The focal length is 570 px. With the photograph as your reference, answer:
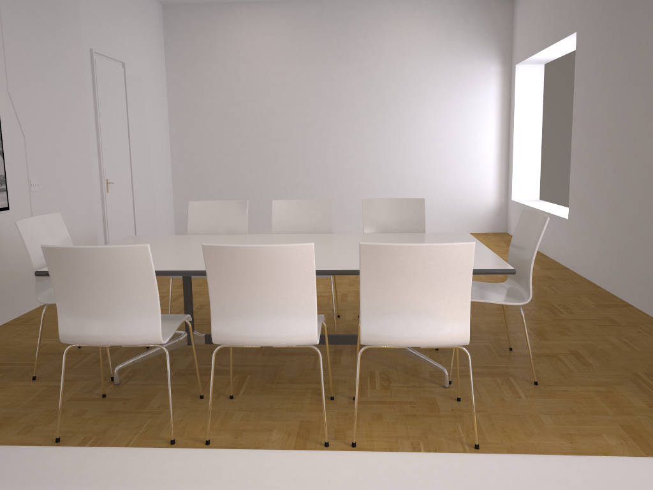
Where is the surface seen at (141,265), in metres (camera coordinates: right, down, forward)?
(-0.79, 0.14, 2.43)

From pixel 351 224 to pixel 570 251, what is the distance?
3570 mm

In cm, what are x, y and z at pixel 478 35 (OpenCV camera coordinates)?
(222, -289, 827)

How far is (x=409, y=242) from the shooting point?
11.7ft

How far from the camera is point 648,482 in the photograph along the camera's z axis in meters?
0.76

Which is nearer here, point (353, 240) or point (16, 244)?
point (353, 240)

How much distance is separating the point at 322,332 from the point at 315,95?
5.26 m

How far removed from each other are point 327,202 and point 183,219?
16.8ft

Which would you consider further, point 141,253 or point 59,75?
point 59,75

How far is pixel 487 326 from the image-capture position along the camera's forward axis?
415cm

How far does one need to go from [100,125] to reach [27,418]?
431 centimetres

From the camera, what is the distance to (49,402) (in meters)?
3.02

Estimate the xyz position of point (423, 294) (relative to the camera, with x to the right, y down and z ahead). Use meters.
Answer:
(0.41, 0.26, 2.39)

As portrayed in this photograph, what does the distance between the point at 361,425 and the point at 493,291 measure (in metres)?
1.18

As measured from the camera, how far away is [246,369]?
11.2ft

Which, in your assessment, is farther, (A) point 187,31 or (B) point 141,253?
(A) point 187,31

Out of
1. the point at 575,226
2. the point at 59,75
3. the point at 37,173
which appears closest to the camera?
the point at 37,173

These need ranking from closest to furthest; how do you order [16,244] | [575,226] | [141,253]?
[141,253], [16,244], [575,226]

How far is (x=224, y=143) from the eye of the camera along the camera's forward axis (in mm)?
8737

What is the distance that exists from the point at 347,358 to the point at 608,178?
3094 mm

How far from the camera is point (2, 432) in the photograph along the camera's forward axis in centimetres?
270

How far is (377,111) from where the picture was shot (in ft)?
28.0

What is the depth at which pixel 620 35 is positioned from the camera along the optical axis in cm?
481
